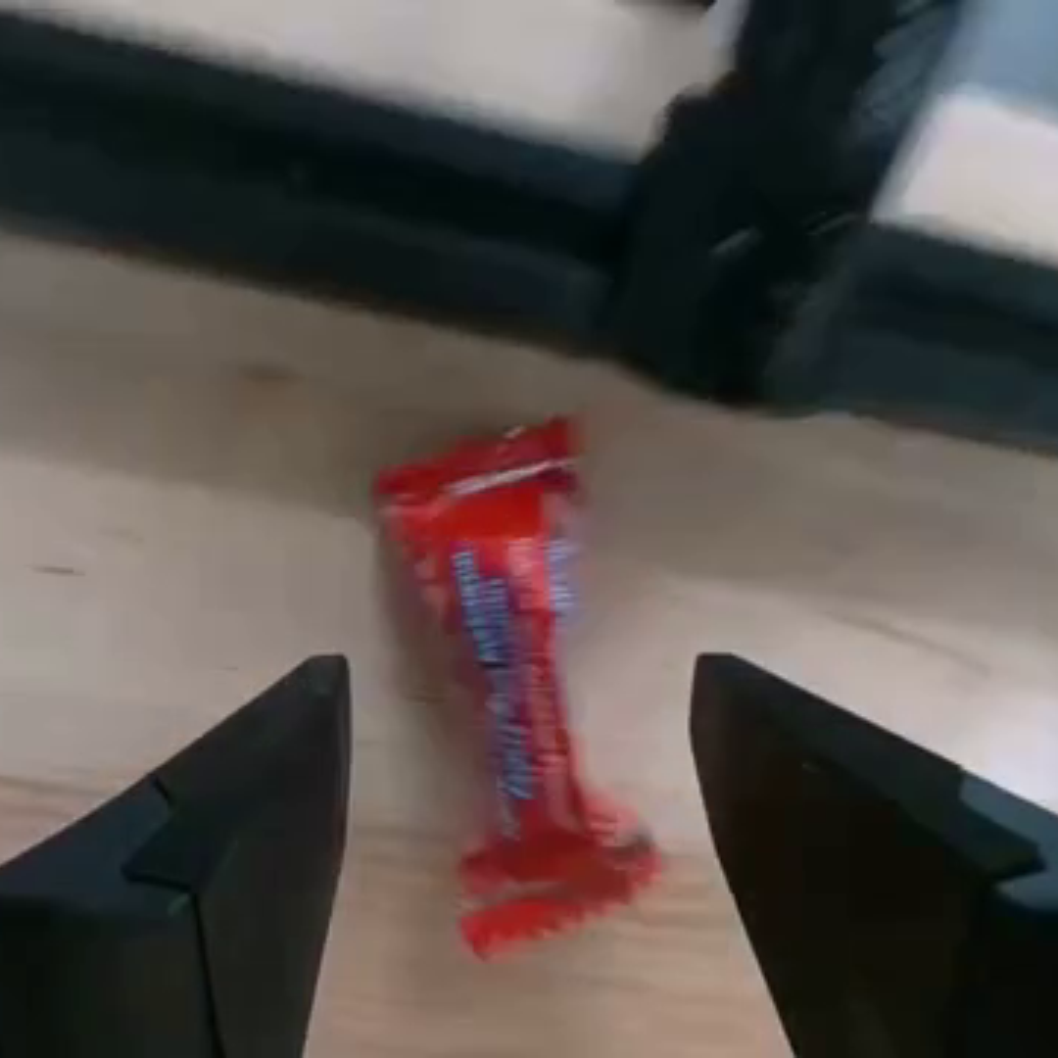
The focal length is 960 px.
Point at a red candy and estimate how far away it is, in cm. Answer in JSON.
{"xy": [474, 504], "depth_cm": 11.7}
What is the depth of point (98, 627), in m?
0.12
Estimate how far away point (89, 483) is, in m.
0.12
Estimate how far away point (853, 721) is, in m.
0.09
